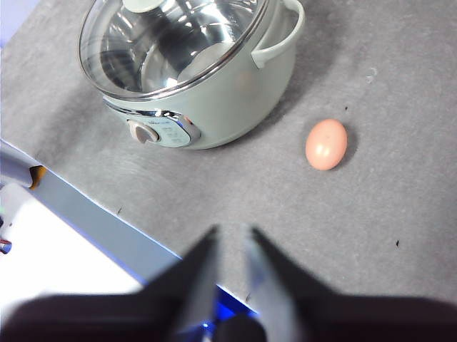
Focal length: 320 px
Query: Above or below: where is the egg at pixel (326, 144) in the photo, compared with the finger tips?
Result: above
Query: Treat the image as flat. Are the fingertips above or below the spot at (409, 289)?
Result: above
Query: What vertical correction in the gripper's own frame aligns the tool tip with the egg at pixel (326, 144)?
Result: 28 mm down
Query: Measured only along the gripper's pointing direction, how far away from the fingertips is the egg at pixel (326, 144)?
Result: 216 mm
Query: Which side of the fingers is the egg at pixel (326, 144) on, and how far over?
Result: 100 mm to the right
